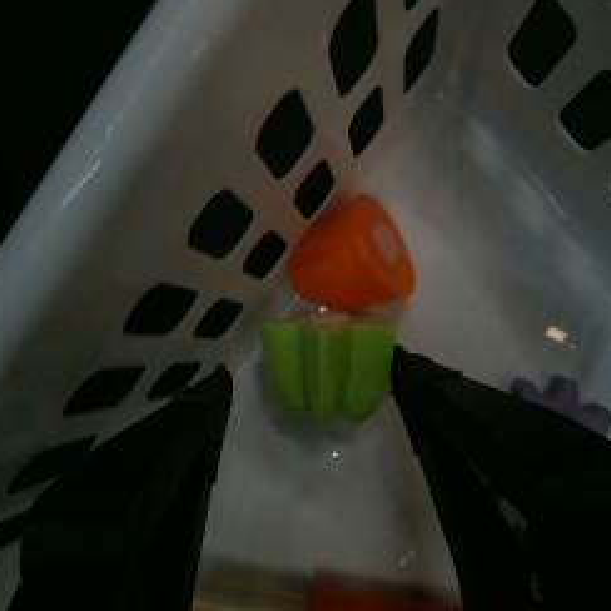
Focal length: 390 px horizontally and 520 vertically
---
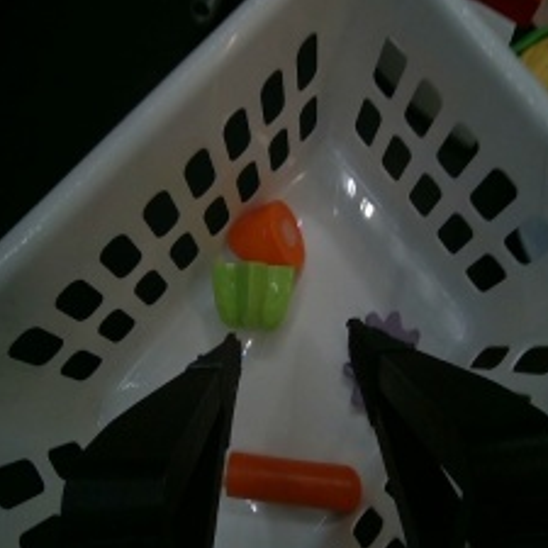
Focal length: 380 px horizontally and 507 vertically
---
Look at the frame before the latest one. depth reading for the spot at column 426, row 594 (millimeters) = 166
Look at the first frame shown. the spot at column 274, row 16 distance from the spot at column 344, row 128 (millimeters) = 53
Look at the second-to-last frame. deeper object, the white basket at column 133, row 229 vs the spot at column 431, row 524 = spot at column 431, row 524
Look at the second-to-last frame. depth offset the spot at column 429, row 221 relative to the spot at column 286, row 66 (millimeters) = 78
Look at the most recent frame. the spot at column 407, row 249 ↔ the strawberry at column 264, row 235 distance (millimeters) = 98
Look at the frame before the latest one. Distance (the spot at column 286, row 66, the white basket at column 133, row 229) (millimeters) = 42
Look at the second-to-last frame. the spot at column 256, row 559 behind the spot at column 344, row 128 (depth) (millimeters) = 53
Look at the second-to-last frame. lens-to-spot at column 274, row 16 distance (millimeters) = 75
